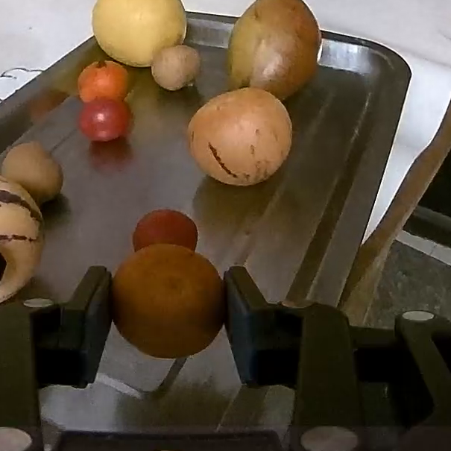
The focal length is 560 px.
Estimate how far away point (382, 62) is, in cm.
31.6
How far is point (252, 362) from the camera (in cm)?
10.0
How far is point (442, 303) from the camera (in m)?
0.907
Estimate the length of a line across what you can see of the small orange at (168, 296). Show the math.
Actual size ~ 3.0 cm
Edges: (168, 244), (168, 358)
Apparent size = 358 - 244 = 114 px
